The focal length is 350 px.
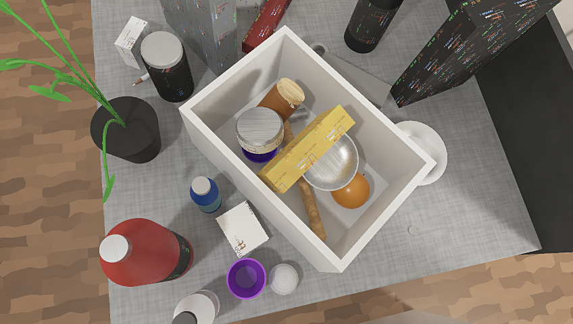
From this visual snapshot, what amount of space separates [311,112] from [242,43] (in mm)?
223

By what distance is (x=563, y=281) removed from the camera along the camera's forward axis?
1577 mm

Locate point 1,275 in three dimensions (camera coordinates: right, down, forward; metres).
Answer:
(-1.087, 0.435, 1.326)

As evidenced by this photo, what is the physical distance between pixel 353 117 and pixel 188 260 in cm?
41.4

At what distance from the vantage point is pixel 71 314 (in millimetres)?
1315

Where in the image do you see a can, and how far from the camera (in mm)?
(259, 129), 604 mm

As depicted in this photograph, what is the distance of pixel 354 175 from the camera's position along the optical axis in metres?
0.68

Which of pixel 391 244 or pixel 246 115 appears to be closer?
pixel 246 115

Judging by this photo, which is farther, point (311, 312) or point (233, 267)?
point (311, 312)

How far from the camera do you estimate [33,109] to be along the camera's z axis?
1527 mm

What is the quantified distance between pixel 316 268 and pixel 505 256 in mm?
421

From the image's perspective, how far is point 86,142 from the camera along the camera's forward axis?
4.959ft

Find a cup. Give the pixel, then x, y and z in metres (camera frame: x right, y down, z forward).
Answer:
[246,279], at (-0.079, 0.229, 0.679)

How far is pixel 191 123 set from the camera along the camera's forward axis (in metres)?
0.59

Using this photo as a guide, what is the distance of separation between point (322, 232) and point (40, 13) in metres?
1.80

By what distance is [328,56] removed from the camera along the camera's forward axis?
75.9 cm

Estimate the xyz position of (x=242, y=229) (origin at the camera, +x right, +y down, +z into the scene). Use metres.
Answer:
(-0.087, 0.133, 0.683)

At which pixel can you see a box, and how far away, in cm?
[466,45], 61.4 cm

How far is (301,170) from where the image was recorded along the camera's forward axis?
0.55 m

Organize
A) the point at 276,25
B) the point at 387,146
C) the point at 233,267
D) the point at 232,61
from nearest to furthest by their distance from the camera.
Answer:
the point at 233,267
the point at 387,146
the point at 232,61
the point at 276,25
